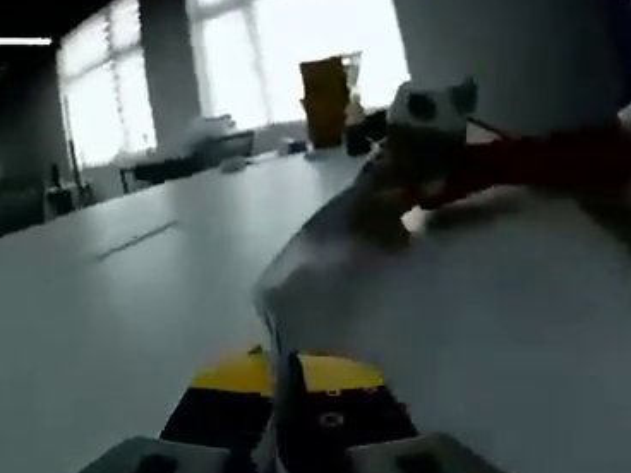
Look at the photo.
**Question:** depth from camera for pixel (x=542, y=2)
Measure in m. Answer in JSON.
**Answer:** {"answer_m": 1.68}

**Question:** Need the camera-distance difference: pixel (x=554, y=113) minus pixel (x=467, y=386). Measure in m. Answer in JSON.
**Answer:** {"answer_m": 1.80}

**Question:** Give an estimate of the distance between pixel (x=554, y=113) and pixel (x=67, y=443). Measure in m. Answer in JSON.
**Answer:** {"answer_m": 2.66}

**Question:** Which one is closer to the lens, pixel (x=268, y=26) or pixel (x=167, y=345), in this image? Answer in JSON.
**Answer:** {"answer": "pixel (x=167, y=345)"}

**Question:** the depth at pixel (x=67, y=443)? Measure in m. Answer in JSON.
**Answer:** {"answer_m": 0.12}

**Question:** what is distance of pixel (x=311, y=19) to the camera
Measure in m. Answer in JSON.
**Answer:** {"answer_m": 2.34}

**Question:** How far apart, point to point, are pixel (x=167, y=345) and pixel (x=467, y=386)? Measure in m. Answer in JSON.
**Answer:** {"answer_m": 0.18}

